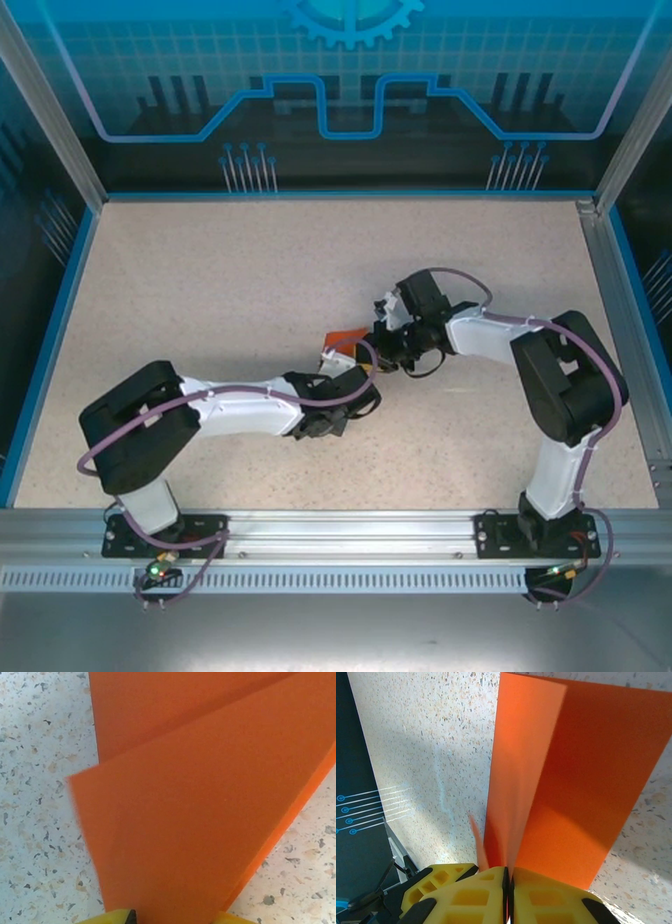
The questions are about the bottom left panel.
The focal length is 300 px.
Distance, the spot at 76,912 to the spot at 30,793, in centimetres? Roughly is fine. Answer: approximately 5cm
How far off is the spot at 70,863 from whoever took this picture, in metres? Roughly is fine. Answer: approximately 0.11m
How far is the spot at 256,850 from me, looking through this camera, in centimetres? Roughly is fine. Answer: approximately 10cm
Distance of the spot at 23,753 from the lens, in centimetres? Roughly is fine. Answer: approximately 12cm
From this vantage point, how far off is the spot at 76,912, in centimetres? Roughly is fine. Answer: approximately 11cm
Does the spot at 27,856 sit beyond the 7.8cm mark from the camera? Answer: yes
